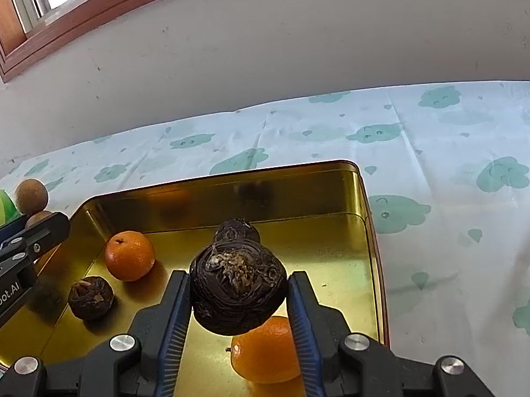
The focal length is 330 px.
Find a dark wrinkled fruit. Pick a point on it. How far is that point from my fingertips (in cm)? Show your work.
Where the fingertips would meet: at (241, 288), depth ≈ 12.9 cm
Dark wrinkled fruit: at (238, 293), depth ≈ 11.2 cm
Forward = object depth - fingertip depth = 11.2 - 12.9 = -1.7 cm
Right of the fingertips ≈ -0.1 cm
Down from the fingertips ≈ -0.3 cm
Straight-line distance = √(forward² + right² + down²) = √((-1.7)² + (-0.1)² + (-0.3)²) = 1.7 cm
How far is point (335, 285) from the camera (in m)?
0.20
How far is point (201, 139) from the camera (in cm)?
45.0
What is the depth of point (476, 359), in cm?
12.3
